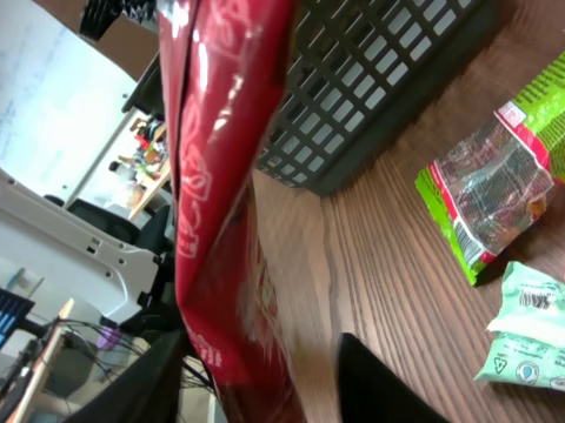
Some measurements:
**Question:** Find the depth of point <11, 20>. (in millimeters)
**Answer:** about 1974 millimeters

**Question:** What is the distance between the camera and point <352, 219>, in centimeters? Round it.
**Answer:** about 46 centimeters

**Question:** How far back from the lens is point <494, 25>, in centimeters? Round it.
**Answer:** about 46 centimeters

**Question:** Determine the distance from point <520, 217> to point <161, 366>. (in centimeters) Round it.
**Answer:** about 28 centimeters

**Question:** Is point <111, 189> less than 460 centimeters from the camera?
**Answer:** yes

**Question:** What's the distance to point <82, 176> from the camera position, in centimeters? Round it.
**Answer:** about 253 centimeters

